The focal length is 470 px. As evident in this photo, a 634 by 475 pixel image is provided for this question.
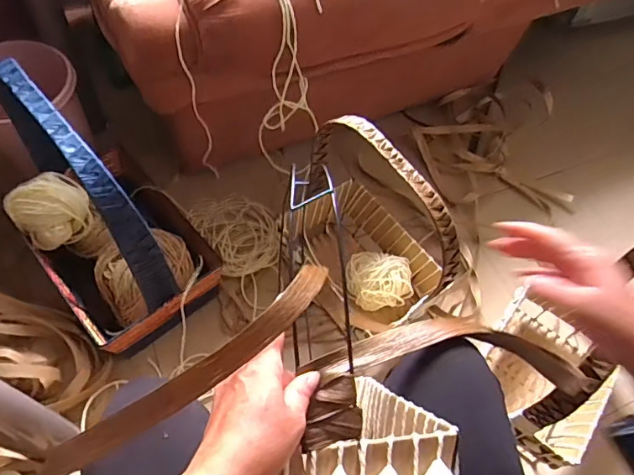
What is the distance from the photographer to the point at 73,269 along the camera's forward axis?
40.01 inches

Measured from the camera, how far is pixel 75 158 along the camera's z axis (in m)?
0.670

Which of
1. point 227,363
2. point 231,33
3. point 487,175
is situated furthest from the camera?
point 487,175

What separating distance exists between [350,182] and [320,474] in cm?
82.0

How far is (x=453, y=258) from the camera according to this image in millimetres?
768

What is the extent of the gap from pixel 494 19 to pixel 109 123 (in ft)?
3.467

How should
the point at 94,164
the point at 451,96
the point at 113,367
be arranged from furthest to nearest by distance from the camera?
the point at 451,96, the point at 113,367, the point at 94,164

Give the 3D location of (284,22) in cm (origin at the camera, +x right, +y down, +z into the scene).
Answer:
(-5.6, -37.3, 83.3)

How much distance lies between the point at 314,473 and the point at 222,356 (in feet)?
0.425

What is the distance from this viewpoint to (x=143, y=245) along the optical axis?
28.94 inches

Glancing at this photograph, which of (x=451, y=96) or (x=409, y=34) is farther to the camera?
(x=451, y=96)

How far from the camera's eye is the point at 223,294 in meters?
1.076

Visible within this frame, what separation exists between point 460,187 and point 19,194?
1.082 metres

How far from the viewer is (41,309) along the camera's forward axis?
3.385ft

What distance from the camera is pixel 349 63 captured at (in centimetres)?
100.5

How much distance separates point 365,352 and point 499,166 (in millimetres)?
1110

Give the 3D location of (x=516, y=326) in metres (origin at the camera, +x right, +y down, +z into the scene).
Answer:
(0.484, 0.215, 1.124)

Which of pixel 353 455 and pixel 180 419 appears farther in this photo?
pixel 180 419

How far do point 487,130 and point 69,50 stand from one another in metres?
1.194

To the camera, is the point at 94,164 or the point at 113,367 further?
the point at 113,367

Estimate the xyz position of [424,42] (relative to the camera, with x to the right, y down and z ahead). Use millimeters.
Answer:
(244, -440, 1074)

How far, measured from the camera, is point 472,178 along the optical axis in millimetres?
1359

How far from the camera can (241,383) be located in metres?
0.344
